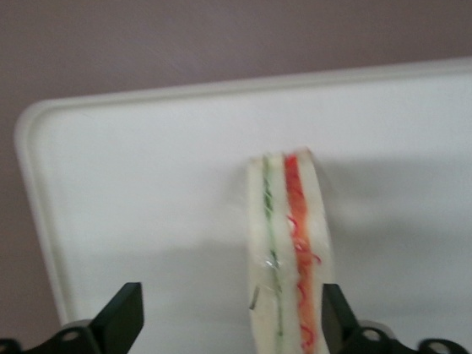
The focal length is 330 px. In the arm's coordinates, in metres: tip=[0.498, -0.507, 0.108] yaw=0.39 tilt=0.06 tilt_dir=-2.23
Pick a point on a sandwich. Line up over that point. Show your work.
Sandwich: at (288, 266)
Where the gripper would land: (243, 251)
Error right in the picture ≈ 0.029 m
Error up in the picture ≈ -0.004 m
Picture right, in the arm's axes = (cos(yaw), sin(yaw)) = (cos(0.39), sin(0.39)) = (0.925, 0.380)
Picture up, in the arm's axes = (-sin(yaw), cos(yaw)) = (-0.380, 0.925)
Move = error right × picture right + error up × picture up = 0.029 × (0.925, 0.380) + (-0.004) × (-0.380, 0.925) = (0.028, 0.007) m
Goal = tip + move = (0.498, -0.507) + (0.028, 0.007) = (0.526, -0.500) m
Distance to move = √(0.028² + 0.007²) = 0.029 m
Lined up to begin with (within 0.02 m)? 0.029 ≥ 0.02, so no
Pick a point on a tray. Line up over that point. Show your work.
Tray: at (138, 198)
Where the gripper would land: (243, 251)
Error right in the picture ≈ -0.089 m
Error up in the picture ≈ 0.023 m
Picture right, in the arm's axes = (cos(yaw), sin(yaw)) = (cos(0.39), sin(0.39)) = (0.925, 0.380)
Picture up, in the arm's axes = (-sin(yaw), cos(yaw)) = (-0.380, 0.925)
Move = error right × picture right + error up × picture up = -0.089 × (0.925, 0.380) + 0.023 × (-0.380, 0.925) = (-0.091, -0.013) m
Goal = tip + move = (0.498, -0.507) + (-0.091, -0.013) = (0.407, -0.520) m
Distance to move = √((-0.091)² + (-0.013)²) = 0.092 m
Lined up to begin with (within 0.02 m)? 0.092 ≥ 0.02, so no
